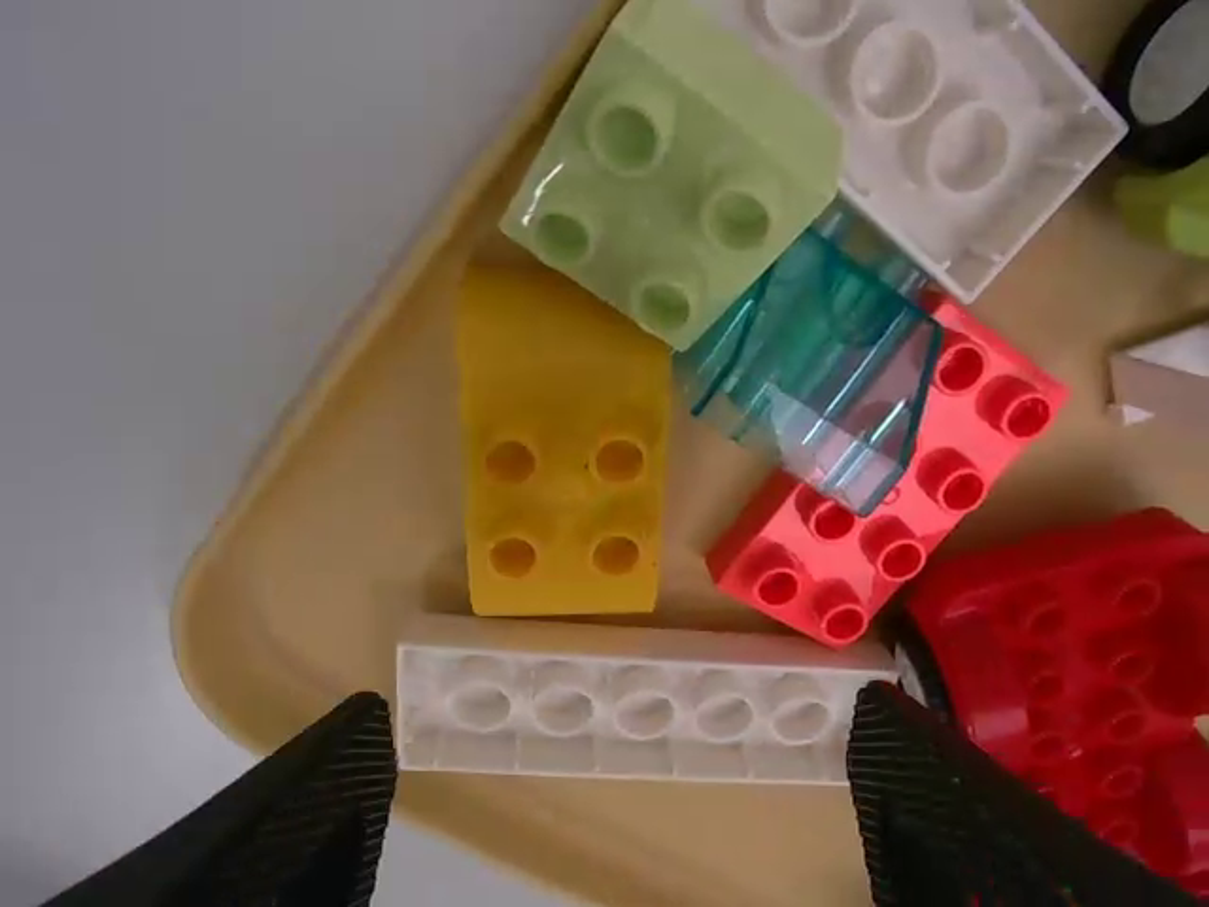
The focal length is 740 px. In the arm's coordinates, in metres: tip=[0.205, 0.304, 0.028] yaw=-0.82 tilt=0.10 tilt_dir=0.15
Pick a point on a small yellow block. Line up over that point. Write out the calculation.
Small yellow block: at (563, 382)
Going straight down, the gripper lands at: (611, 577)
Offset right in the picture ~ -0.007 m
Offset up in the picture ~ 0.035 m
Picture right, in the arm's axes = (cos(yaw), sin(yaw)) = (cos(-0.82), sin(-0.82)) = (0.682, -0.731)
Picture up, in the arm's axes = (-sin(yaw), cos(yaw)) = (0.731, 0.682)
Move = offset right * picture right + offset up * picture up = -0.007 * (0.682, -0.731) + 0.035 * (0.731, 0.682) = (0.021, 0.029) m
New position = tip + move = (0.205, 0.304) + (0.021, 0.029) = (0.226, 0.333) m
Length of the move = sqrt(0.021**2 + 0.029**2) = 0.036 m
Lined up to begin with (within 0.02 m)? 0.036 >= 0.02, so no
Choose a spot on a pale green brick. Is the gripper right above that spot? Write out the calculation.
Pale green brick: at (682, 165)
Going straight down, the gripper lands at: (611, 577)
Offset right in the picture ~ 0.009 m
Offset up in the picture ~ 0.067 m
Picture right, in the arm's axes = (cos(yaw), sin(yaw)) = (cos(-0.82), sin(-0.82)) = (0.682, -0.731)
Picture up, in the arm's axes = (-sin(yaw), cos(yaw)) = (0.731, 0.682)
Move = offset right * picture right + offset up * picture up = 0.009 * (0.682, -0.731) + 0.067 * (0.731, 0.682) = (0.055, 0.039) m
New position = tip + move = (0.205, 0.304) + (0.055, 0.039) = (0.260, 0.343) m
Length of the move = sqrt(0.055**2 + 0.039**2) = 0.067 m
Lined up (within 0.02 m)? 0.067 >= 0.02, so no
